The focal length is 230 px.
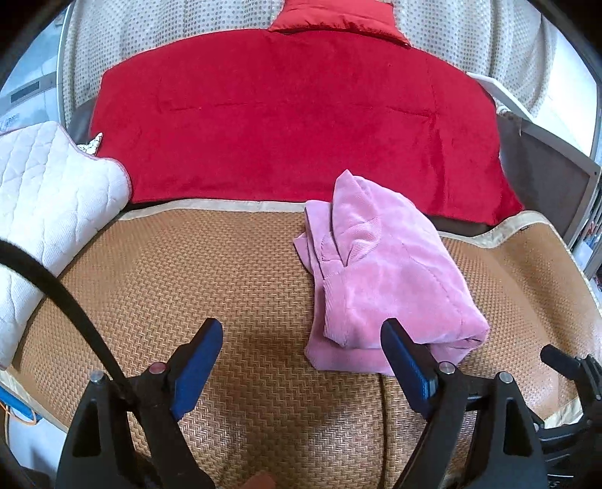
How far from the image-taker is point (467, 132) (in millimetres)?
419

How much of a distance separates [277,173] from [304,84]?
22.4 cm

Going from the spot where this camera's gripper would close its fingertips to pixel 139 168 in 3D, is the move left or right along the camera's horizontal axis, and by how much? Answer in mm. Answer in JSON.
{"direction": "left", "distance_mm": 448}

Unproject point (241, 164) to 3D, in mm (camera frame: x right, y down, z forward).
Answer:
(-140, -222, 492)

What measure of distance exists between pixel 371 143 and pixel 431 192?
0.187 m

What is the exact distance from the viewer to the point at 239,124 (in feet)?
1.495

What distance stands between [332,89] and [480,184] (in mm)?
458

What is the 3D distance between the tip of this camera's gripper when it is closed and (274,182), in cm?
43.4

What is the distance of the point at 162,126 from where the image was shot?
1.463 ft

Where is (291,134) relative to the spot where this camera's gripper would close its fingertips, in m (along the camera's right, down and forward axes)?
(-0.025, -0.316, 0.334)

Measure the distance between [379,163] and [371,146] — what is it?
0.044m

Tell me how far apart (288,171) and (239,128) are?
0.514ft

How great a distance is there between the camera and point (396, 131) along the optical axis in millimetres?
444

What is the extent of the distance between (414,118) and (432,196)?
0.648 ft

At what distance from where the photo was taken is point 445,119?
0.413m

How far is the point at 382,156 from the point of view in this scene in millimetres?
467

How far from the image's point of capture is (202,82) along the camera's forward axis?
15.72 inches

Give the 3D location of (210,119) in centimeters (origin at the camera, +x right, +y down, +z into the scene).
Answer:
(-21.9, -33.5, 44.6)

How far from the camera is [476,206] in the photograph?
50.1 centimetres

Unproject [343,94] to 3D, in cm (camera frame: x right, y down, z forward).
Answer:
(9.1, -37.0, 41.9)

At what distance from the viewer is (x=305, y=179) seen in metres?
0.500
